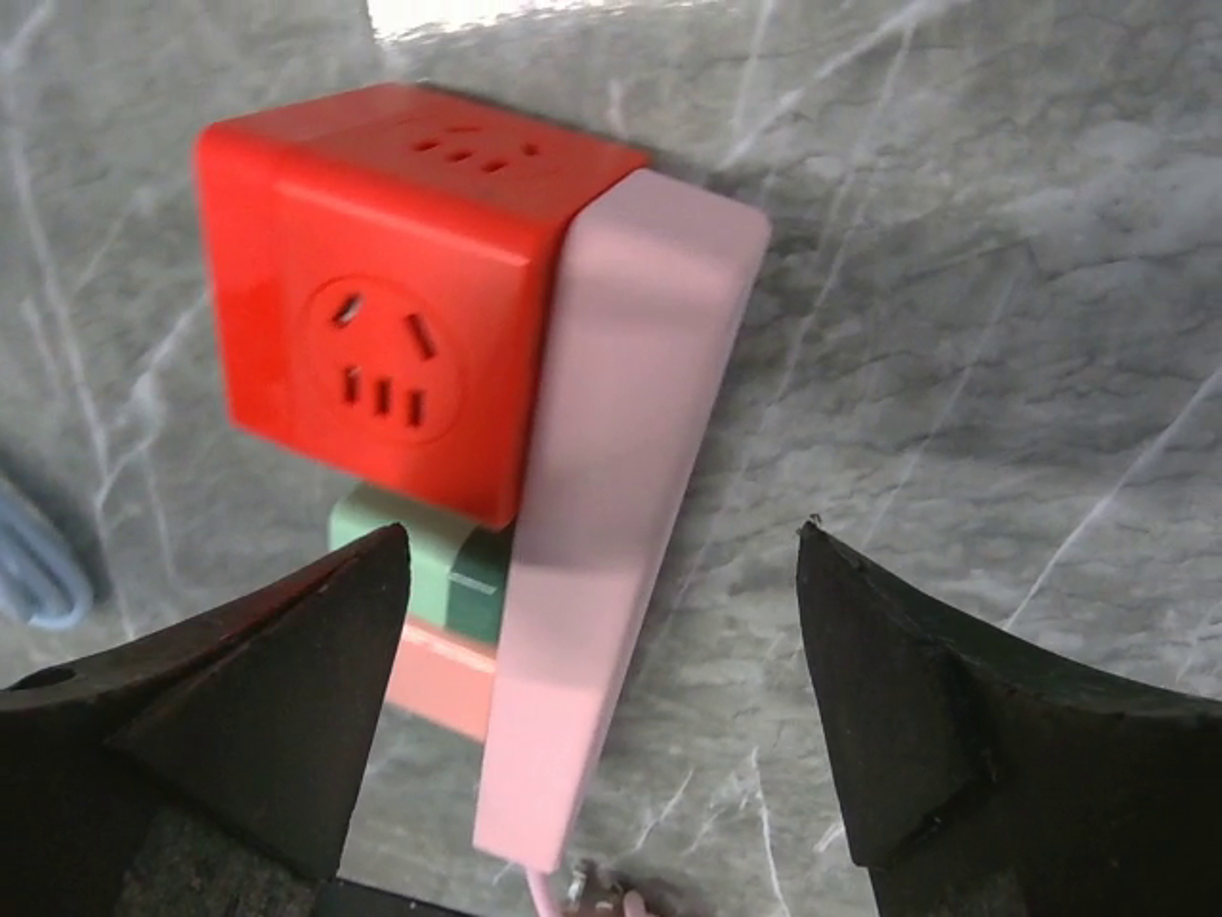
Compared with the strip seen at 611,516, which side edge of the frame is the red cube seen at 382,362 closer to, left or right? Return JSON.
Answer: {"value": "left"}
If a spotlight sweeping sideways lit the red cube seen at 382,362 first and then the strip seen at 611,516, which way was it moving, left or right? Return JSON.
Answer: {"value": "right"}
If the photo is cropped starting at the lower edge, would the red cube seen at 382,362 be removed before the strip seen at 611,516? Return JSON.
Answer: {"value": "no"}
